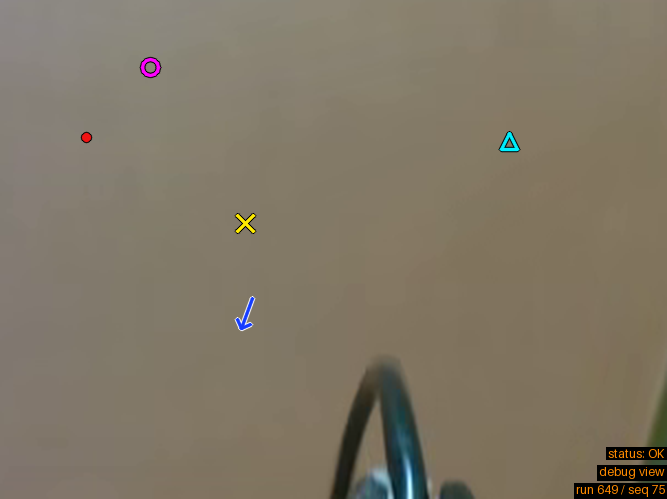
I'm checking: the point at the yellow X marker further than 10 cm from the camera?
Yes
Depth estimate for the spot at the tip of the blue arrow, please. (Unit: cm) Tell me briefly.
About 33.1 cm.
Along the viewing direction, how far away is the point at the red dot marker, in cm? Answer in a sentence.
That's 29.8 cm.
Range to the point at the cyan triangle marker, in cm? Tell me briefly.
About 33.1 cm.
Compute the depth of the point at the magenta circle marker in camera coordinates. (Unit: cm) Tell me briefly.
Somewhere near 29.5 cm.
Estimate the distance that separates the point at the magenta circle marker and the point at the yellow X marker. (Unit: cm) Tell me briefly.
Roughly 7.3 cm in a straight line.
